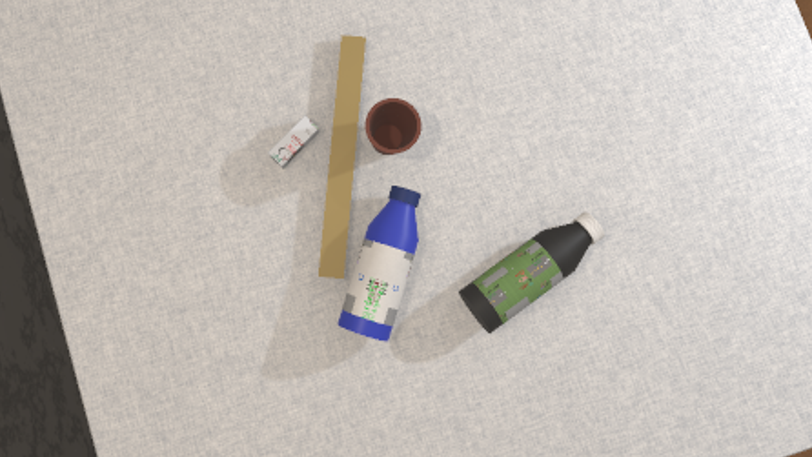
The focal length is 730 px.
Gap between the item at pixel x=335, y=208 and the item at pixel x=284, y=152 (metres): 0.013 meters
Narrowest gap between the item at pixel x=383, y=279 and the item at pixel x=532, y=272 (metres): 0.051 meters
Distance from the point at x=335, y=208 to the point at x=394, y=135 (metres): 0.096 meters
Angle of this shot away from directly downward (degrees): 6°
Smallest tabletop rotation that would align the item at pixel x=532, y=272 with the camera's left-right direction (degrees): 36°
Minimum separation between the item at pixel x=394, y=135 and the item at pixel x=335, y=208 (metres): 0.012 meters
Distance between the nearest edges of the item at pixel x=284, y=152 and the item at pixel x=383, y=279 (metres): 0.092 meters
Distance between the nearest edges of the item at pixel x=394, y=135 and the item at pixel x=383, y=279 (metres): 0.030 meters
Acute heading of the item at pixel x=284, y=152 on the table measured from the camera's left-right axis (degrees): 46°
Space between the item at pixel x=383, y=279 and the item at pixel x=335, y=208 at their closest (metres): 0.008 meters
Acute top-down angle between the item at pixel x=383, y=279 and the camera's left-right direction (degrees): 73°
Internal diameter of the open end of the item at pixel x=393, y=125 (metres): 0.044 meters
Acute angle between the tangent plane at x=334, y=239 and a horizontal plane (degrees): 0°
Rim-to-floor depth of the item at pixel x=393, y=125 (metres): 0.071 meters
